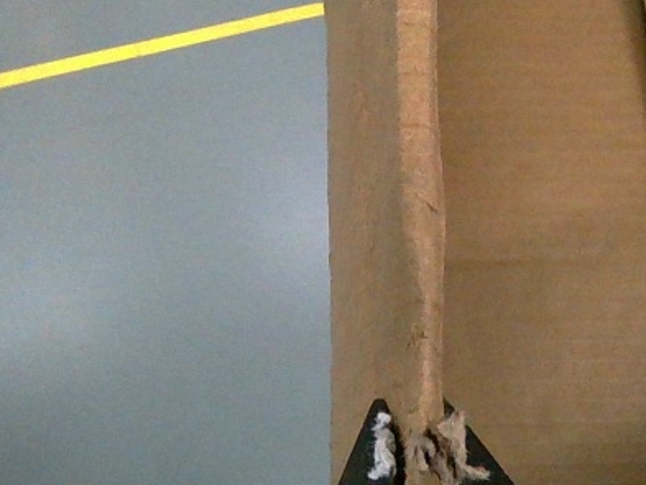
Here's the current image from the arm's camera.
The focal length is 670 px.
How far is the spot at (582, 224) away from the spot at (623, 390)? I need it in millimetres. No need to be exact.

~73 mm

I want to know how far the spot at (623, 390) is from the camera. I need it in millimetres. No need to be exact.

~260 mm

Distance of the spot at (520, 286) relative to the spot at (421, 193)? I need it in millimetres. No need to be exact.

~207 mm

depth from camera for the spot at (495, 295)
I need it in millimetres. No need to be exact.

~273 mm

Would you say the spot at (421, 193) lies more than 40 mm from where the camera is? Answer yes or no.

yes

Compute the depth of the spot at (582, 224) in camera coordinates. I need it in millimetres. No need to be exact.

~285 mm

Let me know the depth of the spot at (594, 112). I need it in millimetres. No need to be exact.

~303 mm

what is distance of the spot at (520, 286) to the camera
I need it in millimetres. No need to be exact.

~274 mm

